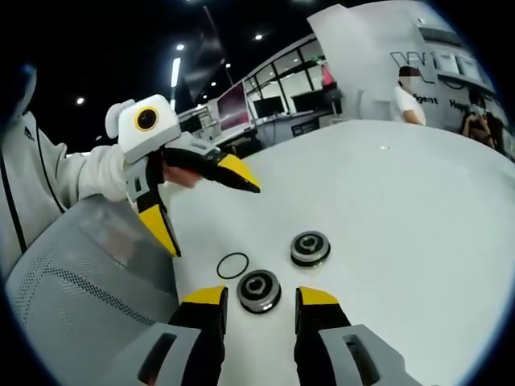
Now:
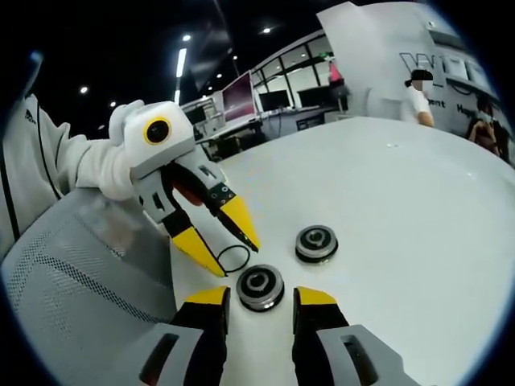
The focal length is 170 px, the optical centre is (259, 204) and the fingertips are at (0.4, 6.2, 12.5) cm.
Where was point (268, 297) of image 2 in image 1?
[266, 299]
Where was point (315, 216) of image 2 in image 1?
[309, 221]
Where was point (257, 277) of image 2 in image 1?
[255, 281]
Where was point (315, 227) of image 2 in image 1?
[309, 233]
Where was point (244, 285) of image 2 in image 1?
[243, 288]
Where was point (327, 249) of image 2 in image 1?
[320, 253]
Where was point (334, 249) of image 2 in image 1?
[327, 253]
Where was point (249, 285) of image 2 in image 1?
[248, 288]
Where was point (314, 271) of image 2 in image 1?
[309, 274]
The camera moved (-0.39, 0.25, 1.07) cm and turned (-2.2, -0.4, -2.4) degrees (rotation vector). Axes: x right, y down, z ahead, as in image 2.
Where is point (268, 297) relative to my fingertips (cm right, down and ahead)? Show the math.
Match in image 1: (266, 299)
Lens distortion: too large to triangulate
Estimated depth ≈ 12.2 cm
Right of the camera ≈ 0.7 cm
Down from the camera ≈ 7.5 cm
From the fingertips = (right, down, depth) - fingertips = (0.7, 7.5, 12.2) - (0.4, 6.2, 12.5) = (0.3, 1.3, -0.3) cm
Between the fingers? maybe
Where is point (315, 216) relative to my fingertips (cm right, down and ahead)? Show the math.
Match in image 1: (309, 221)
Lens distortion: small
Without the rotation = (309, 221) rotated by (2.2, 0.4, 2.4) degrees = (310, 217)
Shift in x = 310 - 315 = -5 px, too small to triangulate
Estimated depth ≈ 21.6 cm
Right of the camera ≈ 7.3 cm
Down from the camera ≈ 1.6 cm
From the fingertips = (right, down, depth) - fingertips = (7.3, 1.6, 21.6) - (0.4, 6.2, 12.5) = (6.9, -4.6, 9.1) cm
Between the fingers? no
